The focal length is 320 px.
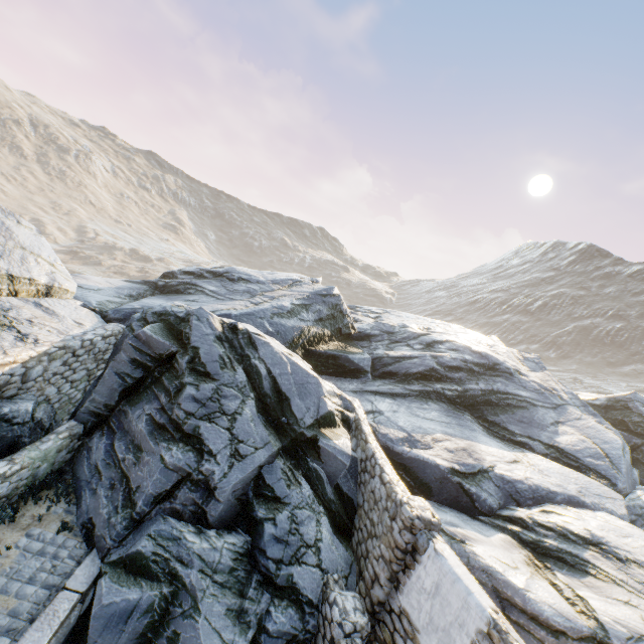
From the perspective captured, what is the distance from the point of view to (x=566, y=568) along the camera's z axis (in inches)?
303

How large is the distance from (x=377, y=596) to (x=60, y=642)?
534 cm

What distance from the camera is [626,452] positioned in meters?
14.8

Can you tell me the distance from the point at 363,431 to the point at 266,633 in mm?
5026

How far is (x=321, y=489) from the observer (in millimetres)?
8055

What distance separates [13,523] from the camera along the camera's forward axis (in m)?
6.39

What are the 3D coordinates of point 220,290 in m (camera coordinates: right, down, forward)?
(-4.90, -1.54, 15.59)

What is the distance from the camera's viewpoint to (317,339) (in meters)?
15.0

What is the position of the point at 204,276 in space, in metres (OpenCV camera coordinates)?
(-6.53, -2.55, 17.94)

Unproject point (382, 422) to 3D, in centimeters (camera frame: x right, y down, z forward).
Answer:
(222, 364, 1172)

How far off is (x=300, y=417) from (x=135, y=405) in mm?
4211

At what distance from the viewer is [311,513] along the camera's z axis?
743 cm

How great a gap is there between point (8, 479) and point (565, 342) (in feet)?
305

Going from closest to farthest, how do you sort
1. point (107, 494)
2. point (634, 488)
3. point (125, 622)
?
point (125, 622) → point (107, 494) → point (634, 488)

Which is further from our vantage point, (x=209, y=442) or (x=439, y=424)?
(x=439, y=424)

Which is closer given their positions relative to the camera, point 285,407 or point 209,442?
point 209,442

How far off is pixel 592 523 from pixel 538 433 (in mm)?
5699

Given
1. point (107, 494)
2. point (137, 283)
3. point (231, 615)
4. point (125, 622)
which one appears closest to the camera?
point (125, 622)

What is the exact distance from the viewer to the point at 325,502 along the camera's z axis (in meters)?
8.03

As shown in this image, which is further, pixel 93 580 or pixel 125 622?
pixel 93 580

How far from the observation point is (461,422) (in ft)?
44.3

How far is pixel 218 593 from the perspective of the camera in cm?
580

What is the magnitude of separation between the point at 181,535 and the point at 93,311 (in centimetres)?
936
